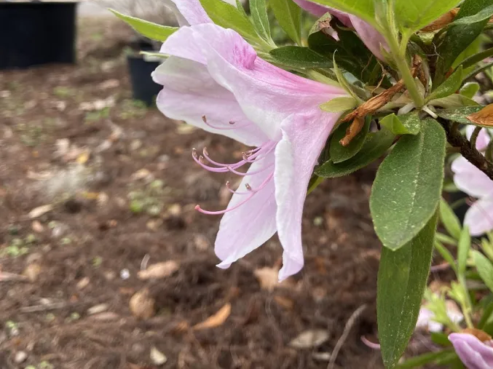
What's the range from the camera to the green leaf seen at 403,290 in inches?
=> 8.2
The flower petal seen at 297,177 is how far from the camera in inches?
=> 7.5
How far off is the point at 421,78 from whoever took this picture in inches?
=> 8.4
